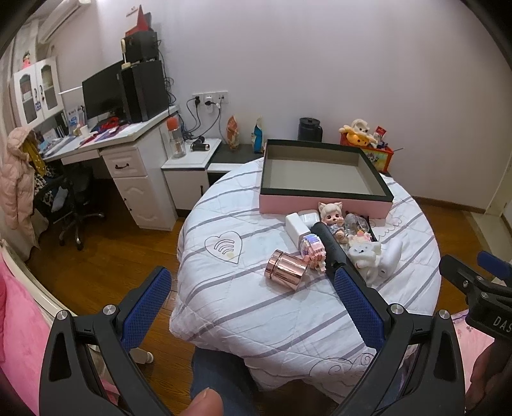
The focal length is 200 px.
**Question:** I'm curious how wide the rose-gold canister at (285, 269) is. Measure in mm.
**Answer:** 51 mm.

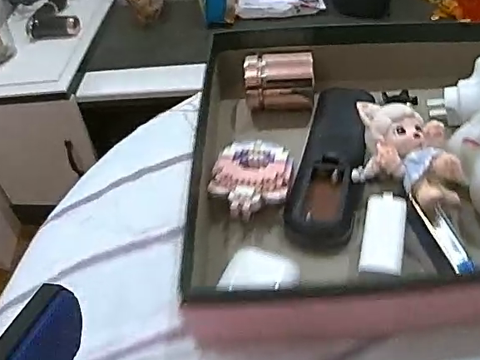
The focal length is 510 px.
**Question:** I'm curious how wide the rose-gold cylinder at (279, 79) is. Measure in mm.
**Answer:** 52 mm.

